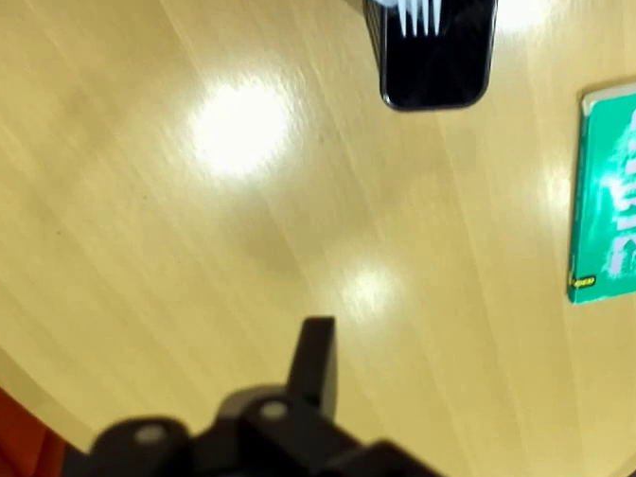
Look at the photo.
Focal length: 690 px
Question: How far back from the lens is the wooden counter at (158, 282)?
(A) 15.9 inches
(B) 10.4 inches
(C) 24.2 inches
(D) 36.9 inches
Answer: (C)

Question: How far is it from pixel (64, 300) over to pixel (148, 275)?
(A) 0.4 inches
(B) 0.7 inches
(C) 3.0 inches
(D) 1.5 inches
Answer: (C)

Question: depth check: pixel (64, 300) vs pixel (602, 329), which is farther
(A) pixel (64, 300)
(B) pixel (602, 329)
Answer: (B)

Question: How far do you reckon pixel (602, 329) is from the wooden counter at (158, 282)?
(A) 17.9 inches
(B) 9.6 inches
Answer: (A)

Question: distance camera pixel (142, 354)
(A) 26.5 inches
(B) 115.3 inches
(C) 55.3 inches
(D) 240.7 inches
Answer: (A)

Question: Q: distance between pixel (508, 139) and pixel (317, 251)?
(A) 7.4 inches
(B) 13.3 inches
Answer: (A)

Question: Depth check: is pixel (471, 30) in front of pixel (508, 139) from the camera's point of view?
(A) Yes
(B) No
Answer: (A)

